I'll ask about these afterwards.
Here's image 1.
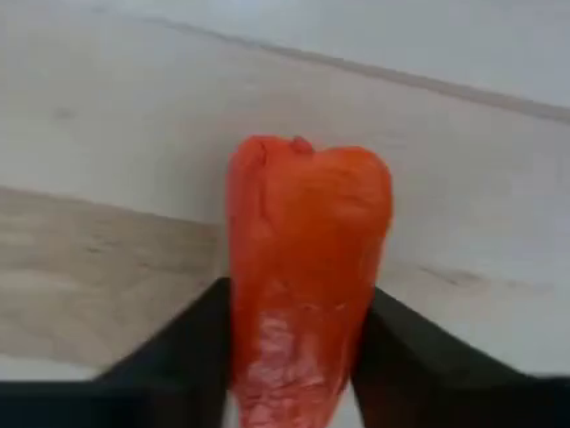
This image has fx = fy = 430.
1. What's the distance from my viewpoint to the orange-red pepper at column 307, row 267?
7.9 cm
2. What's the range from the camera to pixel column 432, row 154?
10.0 cm
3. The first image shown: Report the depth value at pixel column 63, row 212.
9.5 cm
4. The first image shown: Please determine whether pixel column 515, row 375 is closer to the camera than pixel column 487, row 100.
Yes
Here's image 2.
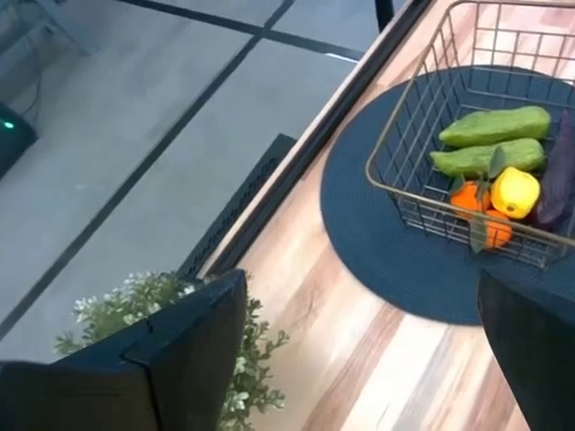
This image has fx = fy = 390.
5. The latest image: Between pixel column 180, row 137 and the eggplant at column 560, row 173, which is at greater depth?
Pixel column 180, row 137
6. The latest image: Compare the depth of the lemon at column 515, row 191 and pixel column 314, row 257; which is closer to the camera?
The lemon at column 515, row 191
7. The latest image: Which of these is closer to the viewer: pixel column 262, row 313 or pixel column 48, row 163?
Pixel column 262, row 313
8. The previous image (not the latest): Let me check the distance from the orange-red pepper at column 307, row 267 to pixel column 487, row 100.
5.6 cm
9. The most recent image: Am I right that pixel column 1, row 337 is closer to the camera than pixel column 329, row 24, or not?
Yes
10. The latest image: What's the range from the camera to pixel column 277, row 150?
97.5 cm
